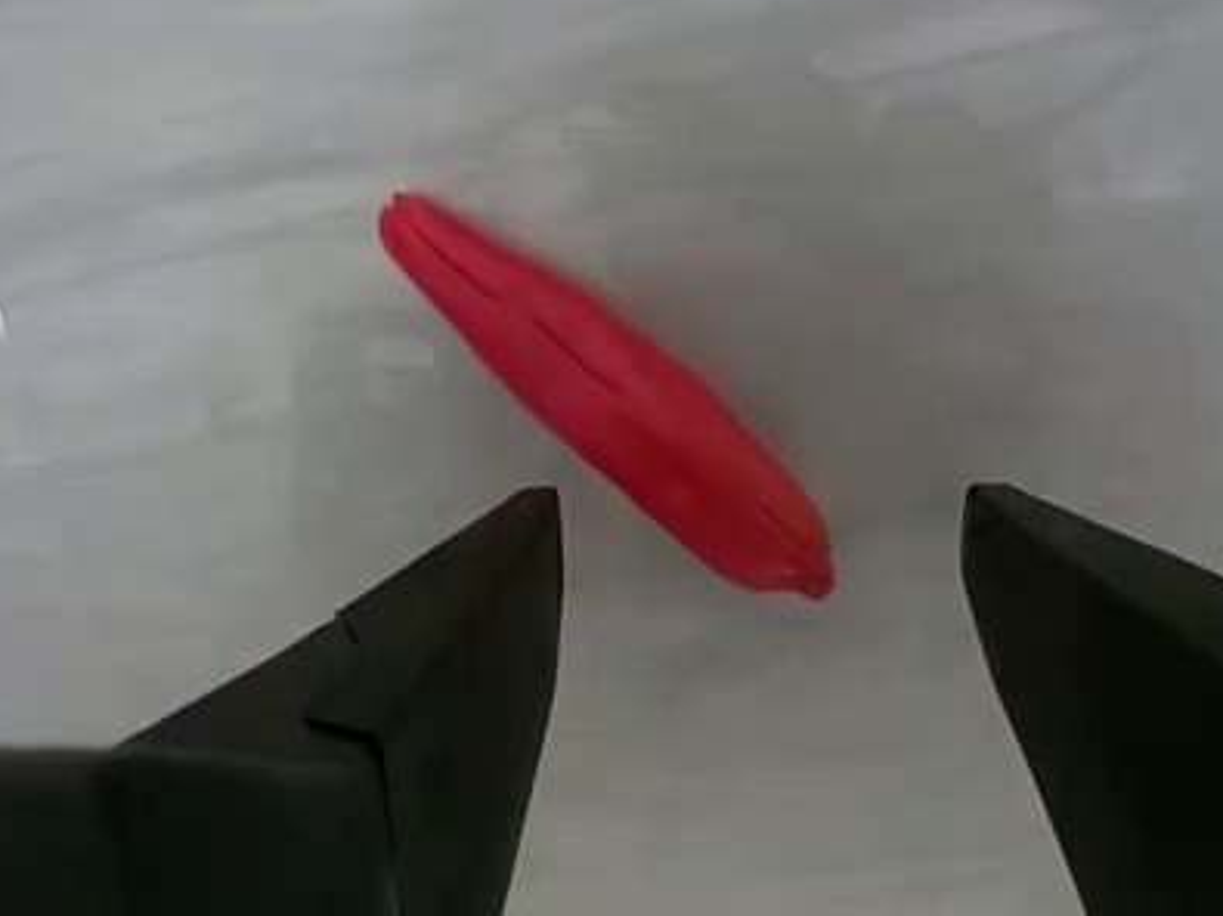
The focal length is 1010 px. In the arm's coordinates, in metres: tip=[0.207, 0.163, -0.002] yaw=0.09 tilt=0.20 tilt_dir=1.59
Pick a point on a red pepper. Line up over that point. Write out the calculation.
Red pepper: pixel (592, 391)
Where the gripper would land: (757, 545)
Error right in the picture ≈ -0.017 m
Error up in the picture ≈ 0.018 m
Picture right, in the arm's axes = (cos(yaw), sin(yaw)) = (cos(0.09), sin(0.09)) = (0.996, 0.090)
Picture up, in the arm's axes = (-sin(yaw), cos(yaw)) = (-0.090, 0.996)
Move = error right × picture right + error up × picture up = -0.017 × (0.996, 0.090) + 0.018 × (-0.090, 0.996) = (-0.019, 0.016) m
Goal = tip + move = (0.207, 0.163) + (-0.019, 0.016) = (0.188, 0.179) m
Distance to move = √((-0.019)² + 0.016²) = 0.025 m
Already lined up (within 0.02 m)? 0.025 ≥ 0.02, so no
